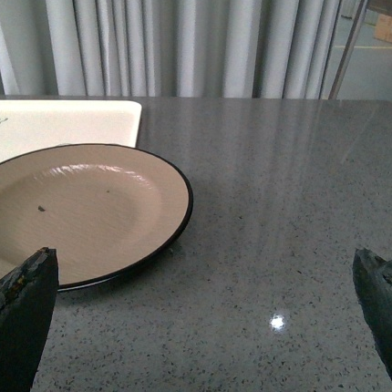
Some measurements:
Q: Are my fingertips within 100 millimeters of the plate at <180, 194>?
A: No
